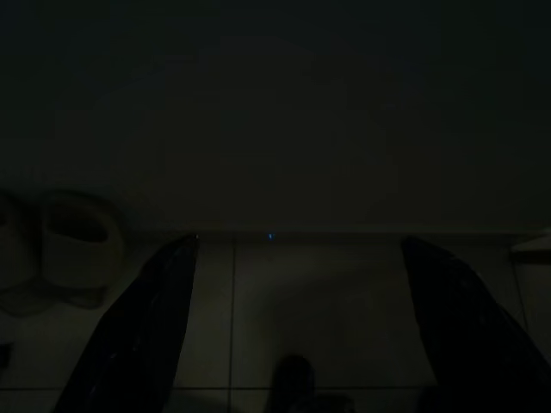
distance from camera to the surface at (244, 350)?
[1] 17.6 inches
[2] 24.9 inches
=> 2
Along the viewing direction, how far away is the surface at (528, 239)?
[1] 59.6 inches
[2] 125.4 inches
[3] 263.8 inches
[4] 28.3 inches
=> 4
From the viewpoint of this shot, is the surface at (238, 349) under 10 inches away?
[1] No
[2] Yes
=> 1
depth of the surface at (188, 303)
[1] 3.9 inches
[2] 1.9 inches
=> 1
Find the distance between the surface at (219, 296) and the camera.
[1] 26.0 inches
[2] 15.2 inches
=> 1
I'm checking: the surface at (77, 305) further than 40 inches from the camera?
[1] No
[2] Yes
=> 1
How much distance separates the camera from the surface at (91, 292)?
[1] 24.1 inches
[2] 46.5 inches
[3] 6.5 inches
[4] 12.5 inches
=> 1
